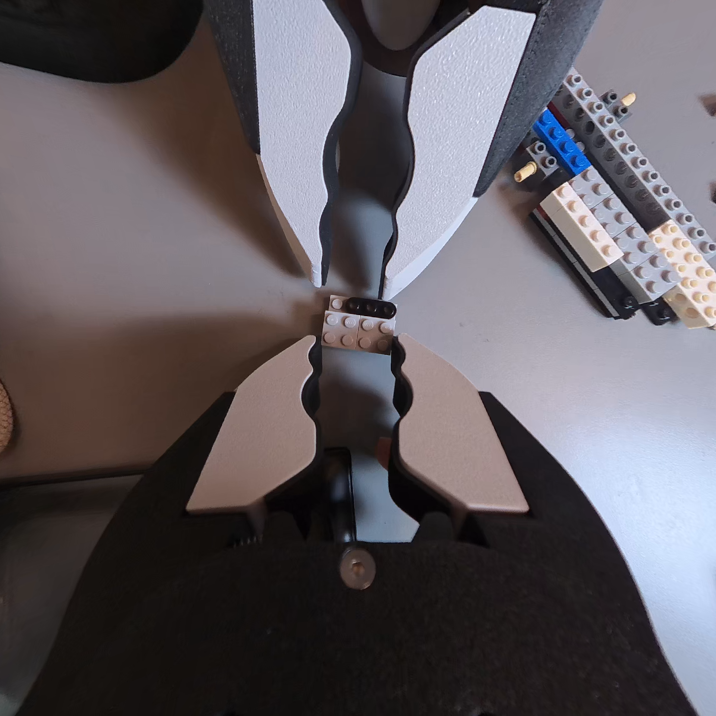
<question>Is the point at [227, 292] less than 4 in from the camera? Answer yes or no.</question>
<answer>No</answer>
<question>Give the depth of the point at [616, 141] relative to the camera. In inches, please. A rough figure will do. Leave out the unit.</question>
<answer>5</answer>
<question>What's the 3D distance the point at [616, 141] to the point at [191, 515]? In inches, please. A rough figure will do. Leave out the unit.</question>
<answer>8</answer>
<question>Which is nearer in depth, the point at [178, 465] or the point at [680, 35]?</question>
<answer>point at [178, 465]</answer>
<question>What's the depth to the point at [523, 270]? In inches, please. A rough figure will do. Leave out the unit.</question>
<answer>6</answer>
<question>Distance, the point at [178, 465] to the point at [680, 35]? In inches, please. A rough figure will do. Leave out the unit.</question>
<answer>11</answer>
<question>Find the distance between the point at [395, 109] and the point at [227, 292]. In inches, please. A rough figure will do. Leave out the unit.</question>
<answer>5</answer>
